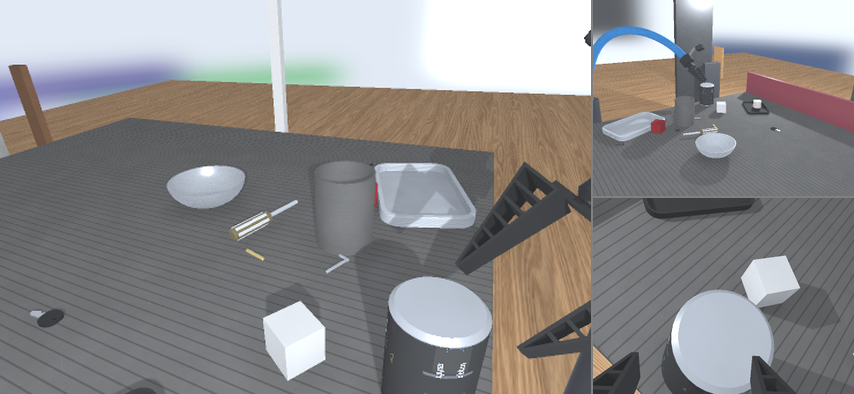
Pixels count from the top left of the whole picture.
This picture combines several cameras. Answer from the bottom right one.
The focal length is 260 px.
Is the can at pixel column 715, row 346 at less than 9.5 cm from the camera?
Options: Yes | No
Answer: No
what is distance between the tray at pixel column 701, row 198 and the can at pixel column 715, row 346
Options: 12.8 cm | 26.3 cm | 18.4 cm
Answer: 26.3 cm
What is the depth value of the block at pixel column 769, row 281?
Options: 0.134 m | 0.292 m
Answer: 0.292 m
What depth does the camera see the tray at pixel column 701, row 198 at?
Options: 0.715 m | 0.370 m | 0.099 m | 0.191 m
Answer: 0.370 m
